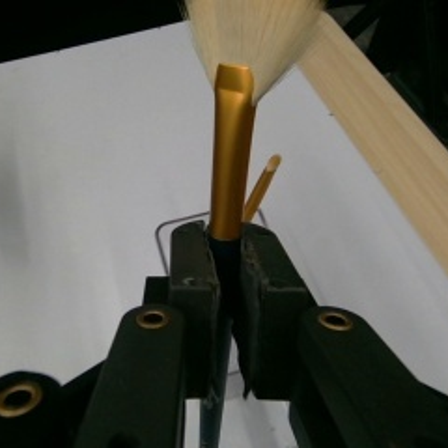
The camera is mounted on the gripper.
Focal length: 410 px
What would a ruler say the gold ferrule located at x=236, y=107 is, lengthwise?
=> 3.7 cm
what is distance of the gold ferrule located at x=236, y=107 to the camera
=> 8.0 cm
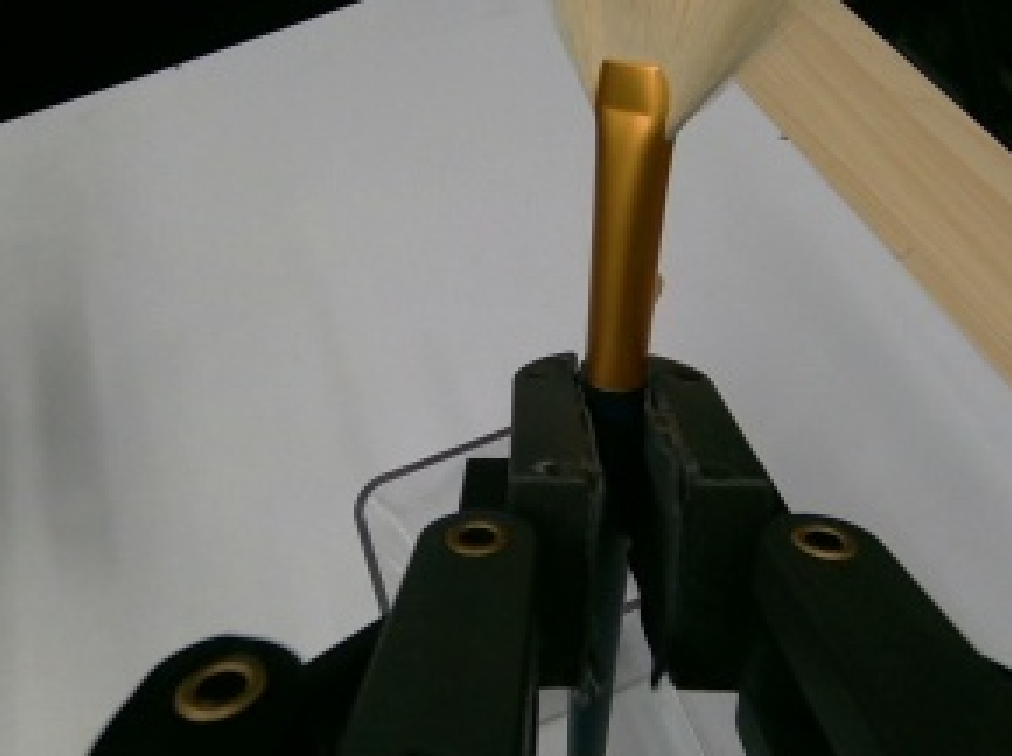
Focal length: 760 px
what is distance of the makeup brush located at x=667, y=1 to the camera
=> 7.8 cm
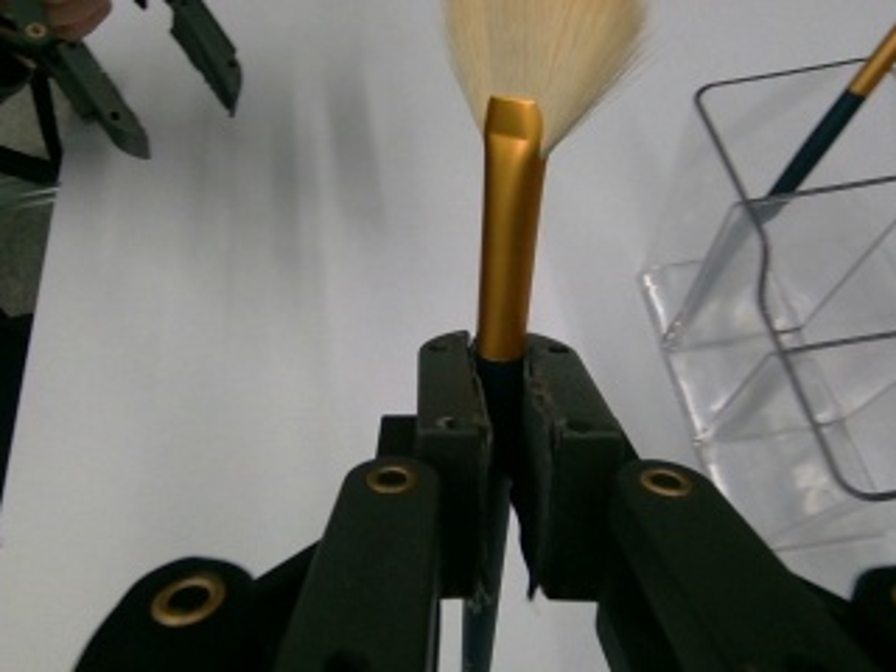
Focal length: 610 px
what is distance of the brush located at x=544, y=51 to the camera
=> 7.8 cm
